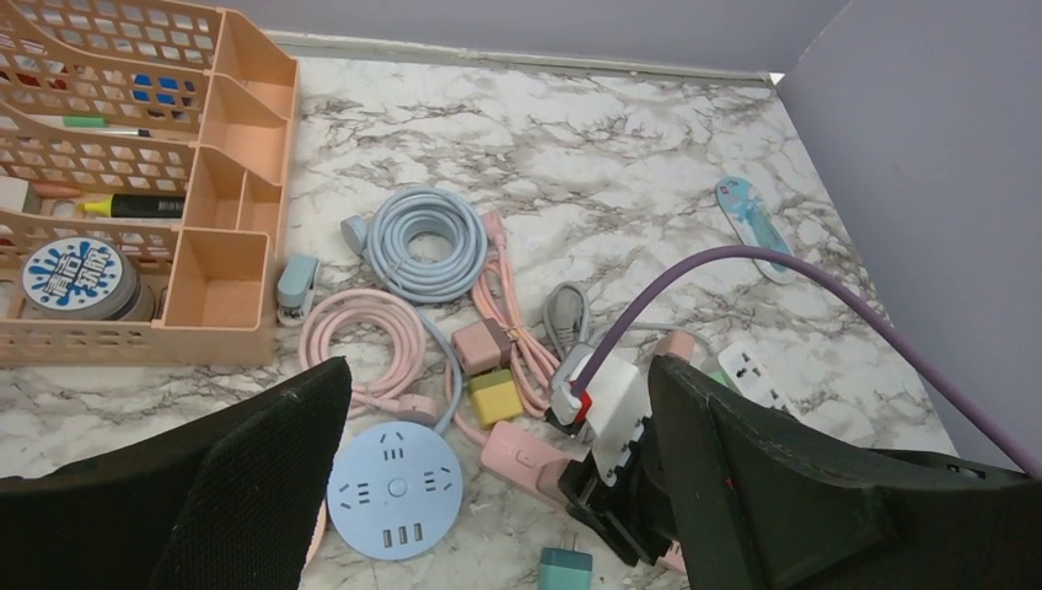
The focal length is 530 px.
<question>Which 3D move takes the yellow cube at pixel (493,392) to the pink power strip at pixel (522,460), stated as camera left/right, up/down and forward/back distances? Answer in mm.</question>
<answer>27 millimetres to the right, then 56 millimetres down, then 21 millimetres back</answer>
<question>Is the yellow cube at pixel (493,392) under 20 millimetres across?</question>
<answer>No</answer>
